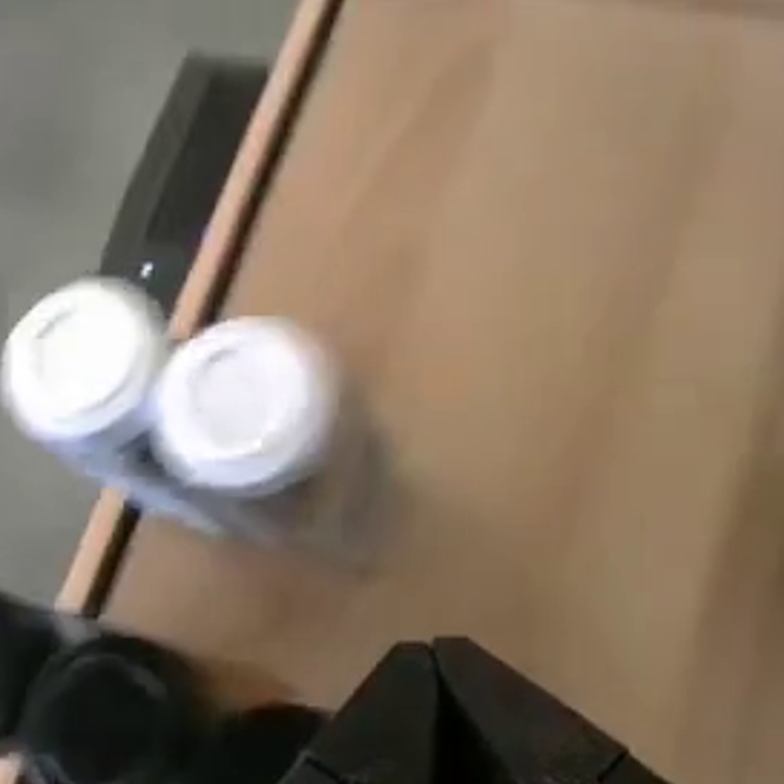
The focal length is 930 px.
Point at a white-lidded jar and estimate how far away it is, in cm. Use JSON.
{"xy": [262, 437], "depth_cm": 22.3}
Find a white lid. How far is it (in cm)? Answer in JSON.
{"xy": [84, 348], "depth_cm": 24.1}
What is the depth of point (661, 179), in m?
0.330
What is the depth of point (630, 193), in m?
0.331
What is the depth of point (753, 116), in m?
0.328
